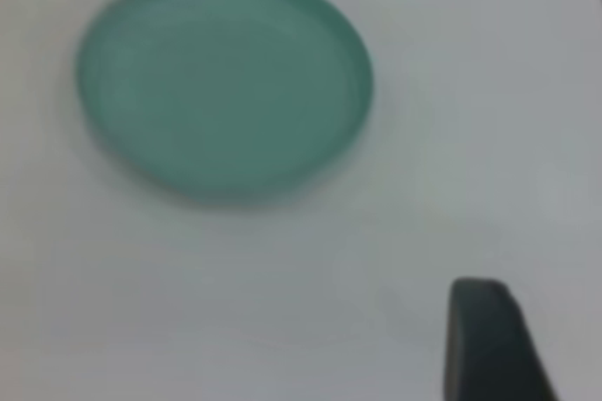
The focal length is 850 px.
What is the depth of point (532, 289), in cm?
53.2
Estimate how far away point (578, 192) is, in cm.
58.4
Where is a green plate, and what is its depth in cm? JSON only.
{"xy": [226, 83], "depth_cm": 60.8}
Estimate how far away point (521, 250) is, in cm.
55.0
